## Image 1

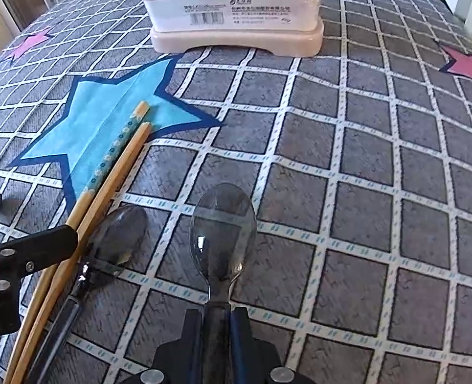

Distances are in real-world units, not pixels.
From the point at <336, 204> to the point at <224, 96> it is 111 mm.
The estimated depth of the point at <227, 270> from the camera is 130 mm.
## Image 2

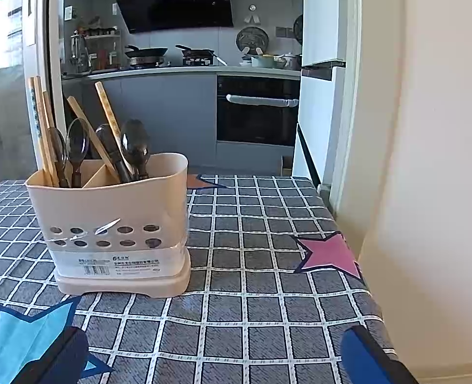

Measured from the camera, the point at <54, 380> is 64 mm away.
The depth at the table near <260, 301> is 291 mm.
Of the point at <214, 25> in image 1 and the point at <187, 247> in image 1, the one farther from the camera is the point at <214, 25> in image 1.
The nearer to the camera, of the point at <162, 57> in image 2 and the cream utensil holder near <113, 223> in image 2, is the cream utensil holder near <113, 223> in image 2.
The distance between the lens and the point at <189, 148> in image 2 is 2084 mm.
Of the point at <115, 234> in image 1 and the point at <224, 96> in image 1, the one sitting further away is the point at <224, 96> in image 1.
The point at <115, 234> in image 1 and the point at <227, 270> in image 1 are 68 mm apart.
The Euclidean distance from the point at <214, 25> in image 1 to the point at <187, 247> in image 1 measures 187 mm.
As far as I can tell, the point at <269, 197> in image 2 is 531 mm from the camera.
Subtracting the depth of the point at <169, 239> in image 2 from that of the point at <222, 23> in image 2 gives 1862 mm.
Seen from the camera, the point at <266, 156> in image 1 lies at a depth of 174 mm.
